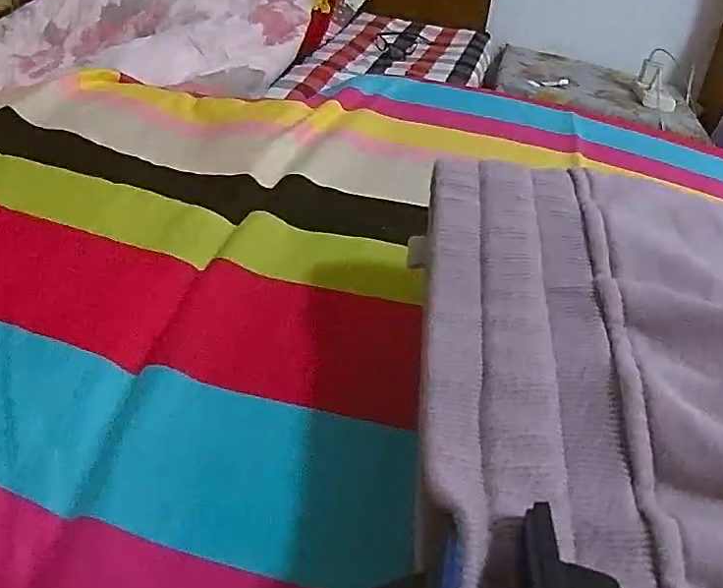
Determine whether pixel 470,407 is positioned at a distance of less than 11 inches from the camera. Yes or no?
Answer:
yes
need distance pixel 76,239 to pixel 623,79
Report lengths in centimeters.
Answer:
141 centimeters
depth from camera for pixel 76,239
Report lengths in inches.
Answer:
10 inches
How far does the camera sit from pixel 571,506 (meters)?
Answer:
0.11 meters
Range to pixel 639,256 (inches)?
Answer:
6 inches
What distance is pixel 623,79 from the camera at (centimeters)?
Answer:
133 centimeters
